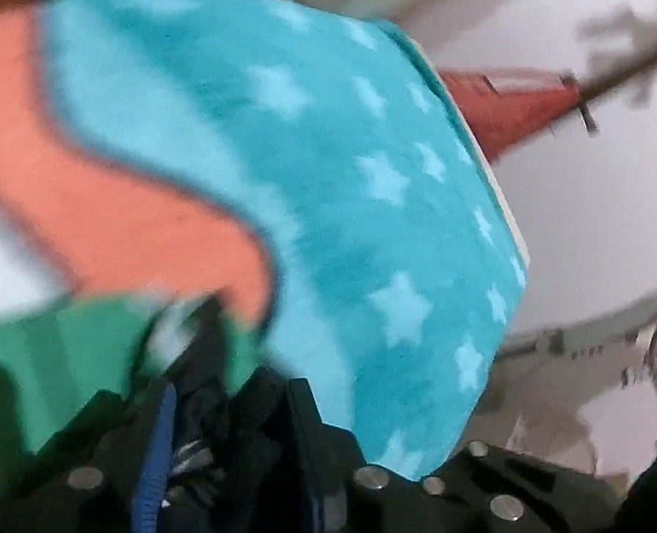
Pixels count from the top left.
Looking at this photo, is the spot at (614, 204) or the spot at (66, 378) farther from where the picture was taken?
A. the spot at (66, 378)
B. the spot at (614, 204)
B.

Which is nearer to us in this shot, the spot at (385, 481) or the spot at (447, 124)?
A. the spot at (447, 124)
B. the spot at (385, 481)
B.

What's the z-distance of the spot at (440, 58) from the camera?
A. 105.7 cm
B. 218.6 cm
A.

